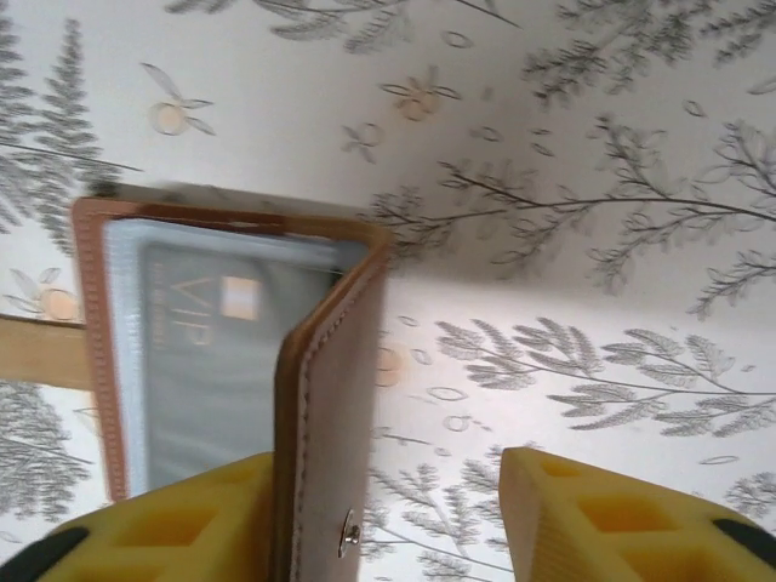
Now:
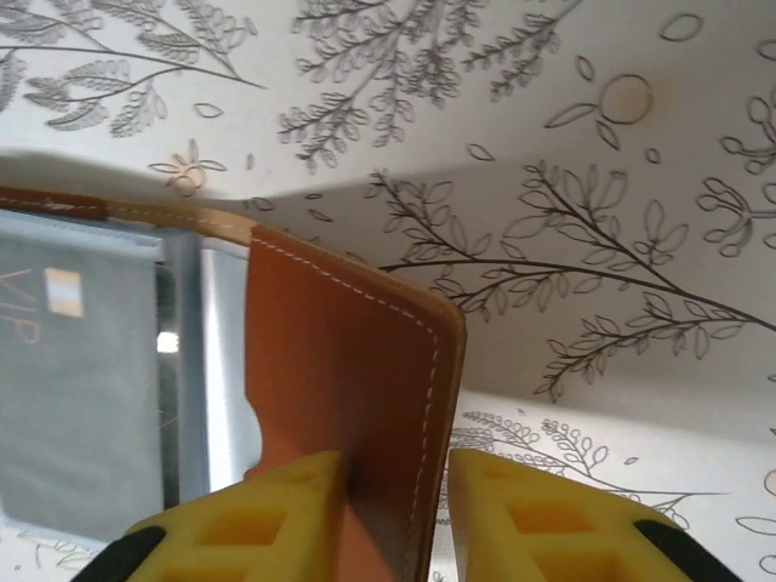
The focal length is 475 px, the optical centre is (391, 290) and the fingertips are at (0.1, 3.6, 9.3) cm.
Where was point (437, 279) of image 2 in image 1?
[633, 214]
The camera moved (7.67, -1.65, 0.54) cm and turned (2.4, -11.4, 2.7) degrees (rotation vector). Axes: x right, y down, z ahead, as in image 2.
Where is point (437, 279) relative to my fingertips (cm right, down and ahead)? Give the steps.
Same point in image 1: (633, 214)
Lens distortion: small
Without the rotation = (633, 214) rotated by (-2.4, 11.4, -2.7) degrees = (761, 210)
Shift in x = 761 − 437 = 324 px
Pixels from centre = 761 − 391 = 370 px
Depth = (focal length × move right − pixels from centre × move ahead) ÷ shift = (475 × 7.67 − 370 × 0.54) ÷ 324 = (3643.25 − 199.8) ÷ 324 = 3443.45 ÷ 324 = 10.6 cm
Right of the camera = (x − centre x) × depth ÷ focal length = (437 − 391) × 10.6 ÷ 475 = 1.0 cm
Down from the camera = (y − centre y) × depth ÷ focal length = (279 − 290) × 10.6 ÷ 475 = -0.2 cm
From the fingertips = (right, down, depth) − fingertips = (1.0, -0.2, 10.6) − (0.1, 3.6, 9.3) = (0.9, -3.8, 1.3) cm
Is that point where the fingertips would close? no
